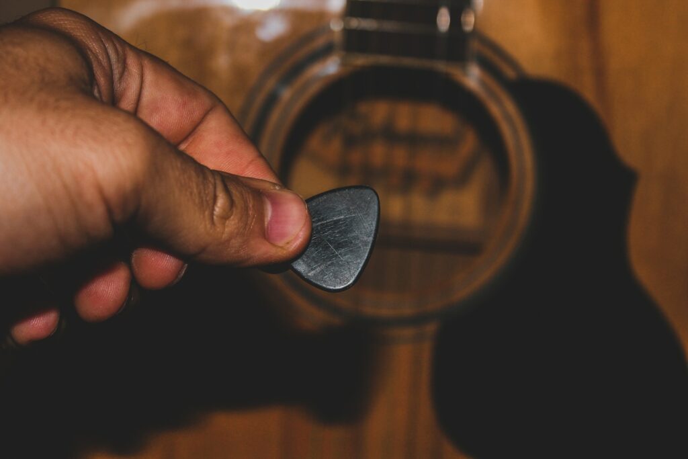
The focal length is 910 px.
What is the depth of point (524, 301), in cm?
31.9
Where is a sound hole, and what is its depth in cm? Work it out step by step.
Position in the image: (408, 179)
Endpoints: (361, 72), (456, 296)
Apparent span = √((456 − 361)² + (296 − 72)²) = 243 px
Actual span ≈ 9.6 cm
Depth = focal length × actual span ÷ apparent span = 910 × 9.6 ÷ 243 = 36.0 cm
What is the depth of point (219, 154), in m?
0.252
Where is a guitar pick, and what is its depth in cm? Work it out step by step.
Position in the image: (339, 237)
Endpoints: (320, 287), (360, 187)
Apparent span = √((360 − 320)² + (287 − 187)²) = 108 px
Actual span ≈ 2.6 cm
Depth = focal length × actual span ÷ apparent span = 910 × 2.6 ÷ 108 = 21.9 cm
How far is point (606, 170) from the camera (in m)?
0.319
